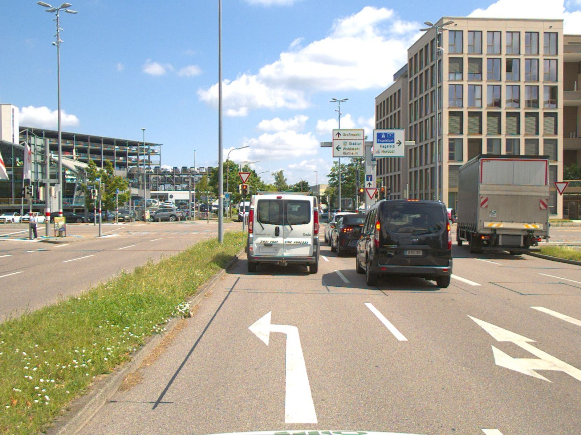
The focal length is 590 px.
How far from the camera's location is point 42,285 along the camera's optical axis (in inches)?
496

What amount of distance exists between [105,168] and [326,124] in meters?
36.6

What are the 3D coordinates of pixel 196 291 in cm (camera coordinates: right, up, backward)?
(-162, -122, -1014)

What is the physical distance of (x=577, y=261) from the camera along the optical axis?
791 inches

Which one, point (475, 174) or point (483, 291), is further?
point (475, 174)

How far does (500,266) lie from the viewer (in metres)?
18.4

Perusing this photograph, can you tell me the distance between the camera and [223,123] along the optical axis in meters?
22.9

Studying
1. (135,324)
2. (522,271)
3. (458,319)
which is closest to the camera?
(135,324)

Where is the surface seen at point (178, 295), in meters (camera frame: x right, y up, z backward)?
(-1.76, -1.18, -9.20)

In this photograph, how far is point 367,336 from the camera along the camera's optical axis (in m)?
7.44

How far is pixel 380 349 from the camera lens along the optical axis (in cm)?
662

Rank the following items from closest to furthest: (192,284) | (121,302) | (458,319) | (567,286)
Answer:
(121,302) → (458,319) → (192,284) → (567,286)

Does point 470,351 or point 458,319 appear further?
point 458,319

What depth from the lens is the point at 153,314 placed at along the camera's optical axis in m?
7.20

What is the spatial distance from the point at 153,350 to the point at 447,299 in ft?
20.7

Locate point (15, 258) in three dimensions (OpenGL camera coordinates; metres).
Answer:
(-9.87, -1.41, -21.04)

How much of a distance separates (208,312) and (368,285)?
4.92 metres

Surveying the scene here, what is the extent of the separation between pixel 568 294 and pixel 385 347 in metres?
6.63

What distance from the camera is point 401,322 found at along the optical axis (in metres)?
8.46

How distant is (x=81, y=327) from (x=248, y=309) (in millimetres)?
3300

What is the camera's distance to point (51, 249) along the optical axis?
25.6 meters

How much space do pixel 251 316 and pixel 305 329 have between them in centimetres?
127

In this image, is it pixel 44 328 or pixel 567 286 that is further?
pixel 567 286
